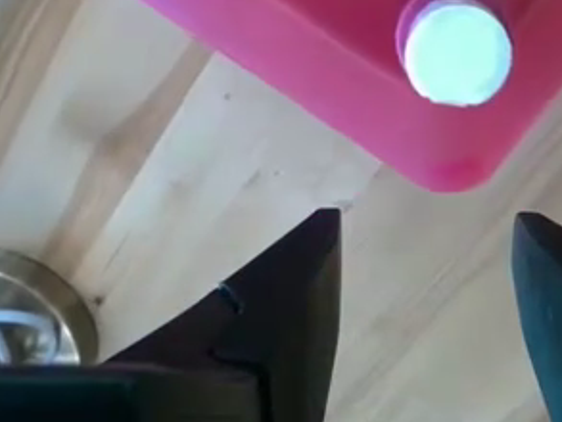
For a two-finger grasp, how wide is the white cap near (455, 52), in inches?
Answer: 1.1 in.
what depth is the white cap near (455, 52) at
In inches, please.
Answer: 6.1 in.
